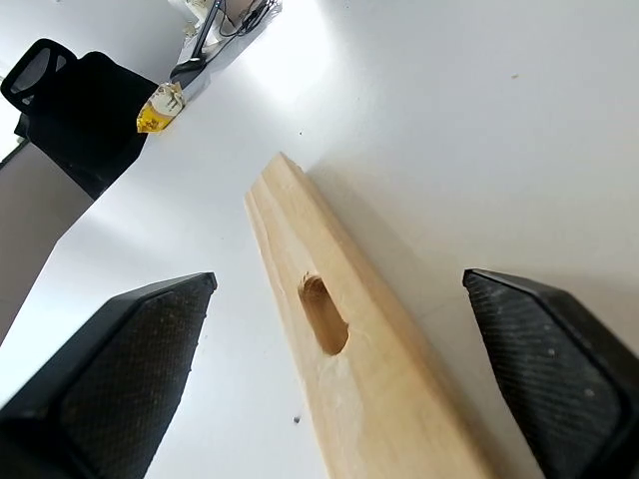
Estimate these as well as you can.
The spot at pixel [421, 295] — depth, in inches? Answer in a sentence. The z-distance from the camera to the spot at pixel [421, 295] is 4.4 in.
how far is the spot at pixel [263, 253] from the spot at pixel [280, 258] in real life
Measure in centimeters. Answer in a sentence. The distance separating the spot at pixel [280, 258] and the spot at pixel [263, 253] is roughly 1.3 cm.
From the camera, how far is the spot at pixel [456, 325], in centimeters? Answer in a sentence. The depth of the spot at pixel [456, 325] is 9.8 cm.
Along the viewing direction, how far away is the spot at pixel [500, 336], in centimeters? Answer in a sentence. The depth of the spot at pixel [500, 336] is 7.6 cm.
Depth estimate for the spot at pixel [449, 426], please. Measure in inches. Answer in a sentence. The depth of the spot at pixel [449, 426] is 2.9 in.
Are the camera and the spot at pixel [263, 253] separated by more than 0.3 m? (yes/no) no
